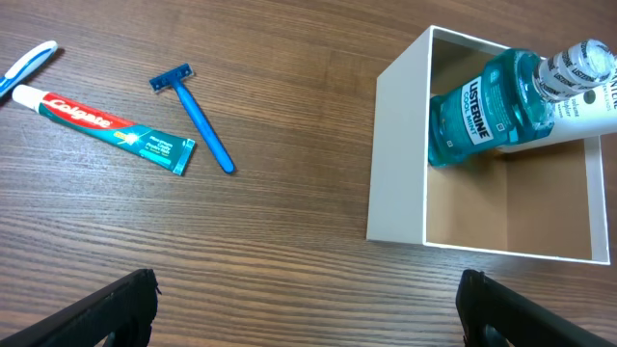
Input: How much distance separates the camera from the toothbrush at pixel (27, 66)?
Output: 0.269 m
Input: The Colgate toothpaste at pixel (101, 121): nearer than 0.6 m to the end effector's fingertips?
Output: yes
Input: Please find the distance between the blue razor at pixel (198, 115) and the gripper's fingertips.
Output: 0.238 m
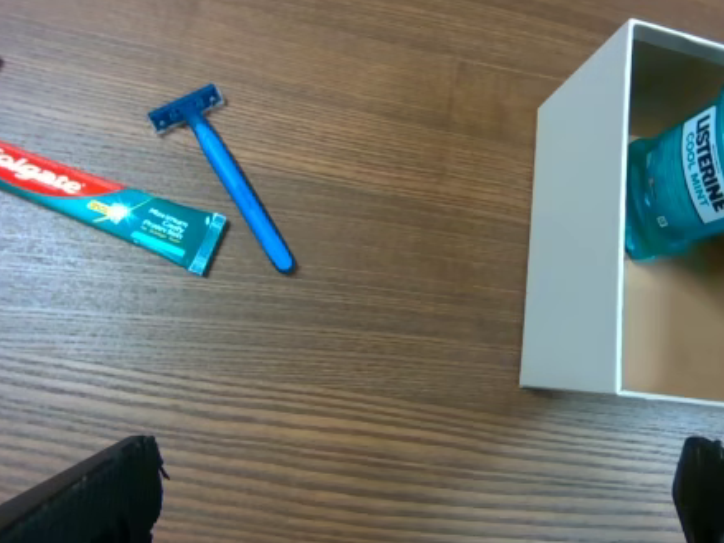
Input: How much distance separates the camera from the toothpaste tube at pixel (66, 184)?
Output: 0.269 m
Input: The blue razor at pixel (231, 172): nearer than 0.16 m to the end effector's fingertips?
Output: no
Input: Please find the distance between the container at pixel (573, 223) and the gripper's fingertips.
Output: 0.215 m
